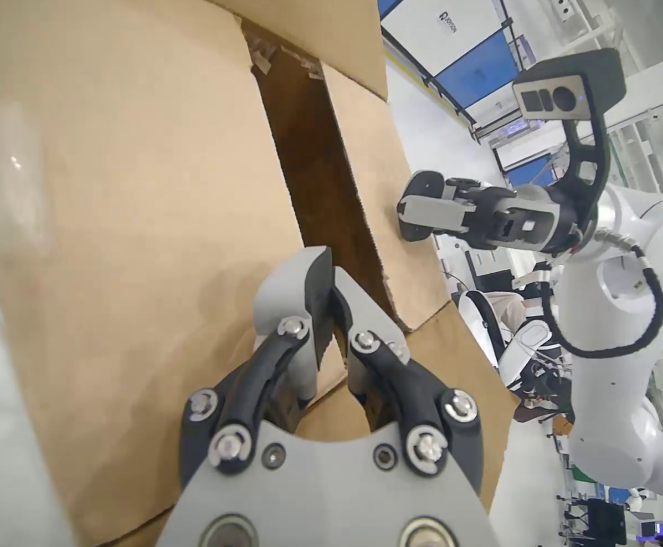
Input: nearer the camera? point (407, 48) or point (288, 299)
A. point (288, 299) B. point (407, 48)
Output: A
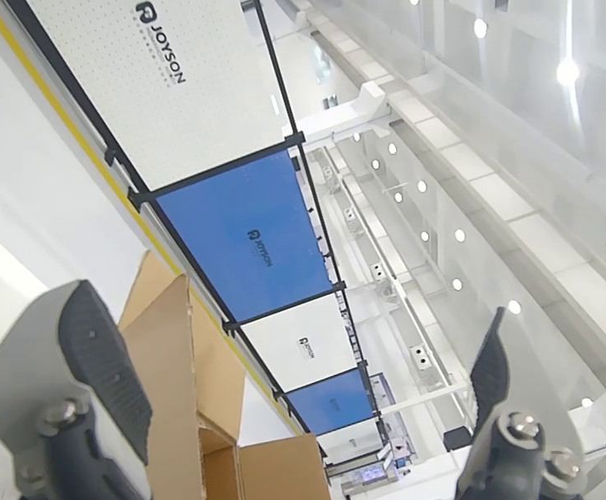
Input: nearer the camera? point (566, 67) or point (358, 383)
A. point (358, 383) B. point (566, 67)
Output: A
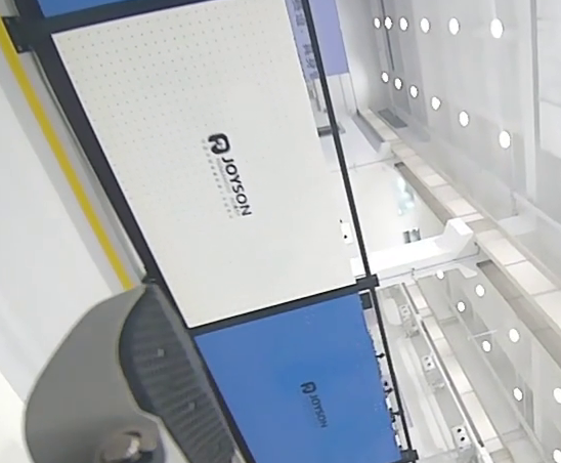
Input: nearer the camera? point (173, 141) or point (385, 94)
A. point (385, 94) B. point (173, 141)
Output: B
